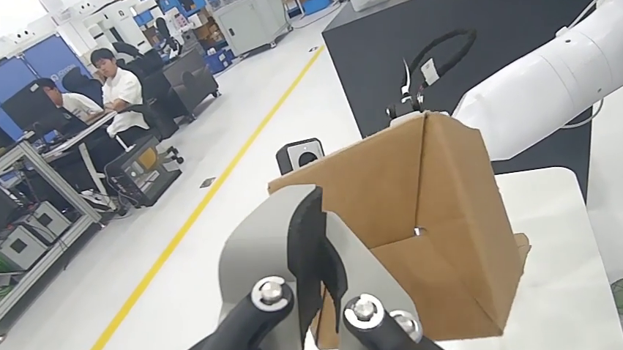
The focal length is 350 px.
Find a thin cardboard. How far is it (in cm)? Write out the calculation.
Location: (414, 189)
Edge pixels: (355, 144), (515, 291)
Size in pixels = √((515 − 355)² + (291 − 144)²) = 217 px
Real size ≈ 8.3 cm
Depth = focal length × real size / size in pixels = 350 × 8.3 / 217 = 13.4 cm
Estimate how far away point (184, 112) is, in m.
4.277
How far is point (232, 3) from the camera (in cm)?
535.0
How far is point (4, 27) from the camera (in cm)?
521.9
